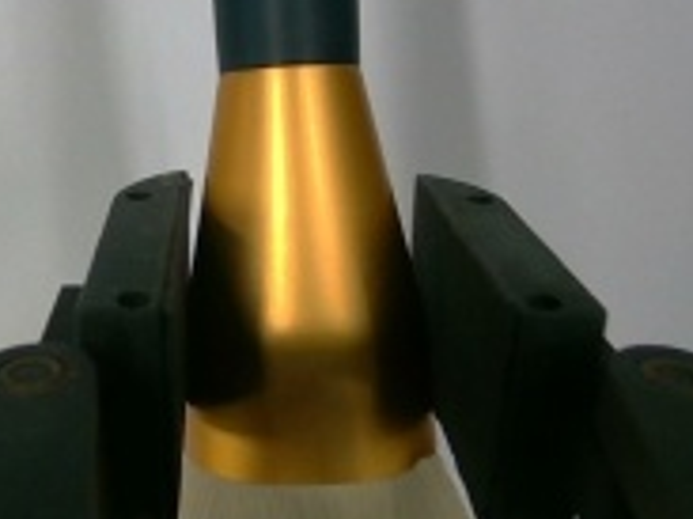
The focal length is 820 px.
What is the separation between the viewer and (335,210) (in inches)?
3.01

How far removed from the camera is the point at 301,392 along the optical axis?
75 mm

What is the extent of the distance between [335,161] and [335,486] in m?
0.029

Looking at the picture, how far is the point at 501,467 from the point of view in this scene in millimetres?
74

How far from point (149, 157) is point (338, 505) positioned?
0.409 feet

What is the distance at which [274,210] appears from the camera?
2.99 inches

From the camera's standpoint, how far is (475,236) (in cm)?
8.2

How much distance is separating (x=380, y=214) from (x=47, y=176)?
124mm

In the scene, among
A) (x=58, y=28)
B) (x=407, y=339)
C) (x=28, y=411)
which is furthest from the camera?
(x=58, y=28)

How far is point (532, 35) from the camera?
18.2 cm

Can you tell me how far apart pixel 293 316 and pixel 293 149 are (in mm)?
15

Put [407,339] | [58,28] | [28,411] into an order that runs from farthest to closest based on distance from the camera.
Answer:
[58,28] → [407,339] → [28,411]

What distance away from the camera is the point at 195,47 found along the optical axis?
0.178 meters

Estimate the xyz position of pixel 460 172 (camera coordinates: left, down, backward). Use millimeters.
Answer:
(-24, -20, -186)

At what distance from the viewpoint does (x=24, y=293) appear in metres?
0.184

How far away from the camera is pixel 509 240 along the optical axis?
82mm

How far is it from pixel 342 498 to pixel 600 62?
0.139m

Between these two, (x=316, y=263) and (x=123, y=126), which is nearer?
(x=316, y=263)

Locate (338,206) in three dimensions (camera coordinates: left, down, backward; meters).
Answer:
(0.001, -0.005, -0.077)

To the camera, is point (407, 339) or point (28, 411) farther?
point (407, 339)

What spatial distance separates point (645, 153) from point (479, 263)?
0.124 m

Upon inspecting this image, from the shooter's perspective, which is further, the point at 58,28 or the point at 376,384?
the point at 58,28

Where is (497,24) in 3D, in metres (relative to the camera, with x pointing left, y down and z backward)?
(-0.033, -0.052, -0.181)
